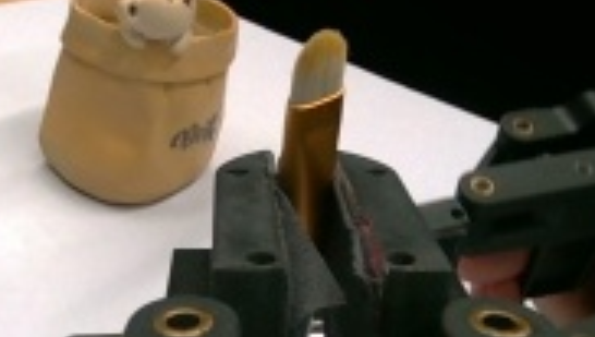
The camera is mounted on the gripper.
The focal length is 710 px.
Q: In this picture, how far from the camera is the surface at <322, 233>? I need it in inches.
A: about 4.3 inches
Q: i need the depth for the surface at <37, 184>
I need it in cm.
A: about 30.4 centimeters
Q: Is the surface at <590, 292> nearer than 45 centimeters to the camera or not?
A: yep
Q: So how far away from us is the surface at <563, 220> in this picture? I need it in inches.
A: about 6.5 inches
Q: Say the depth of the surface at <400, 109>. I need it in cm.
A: about 48.5 centimeters
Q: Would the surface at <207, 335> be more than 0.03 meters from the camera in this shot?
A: yep
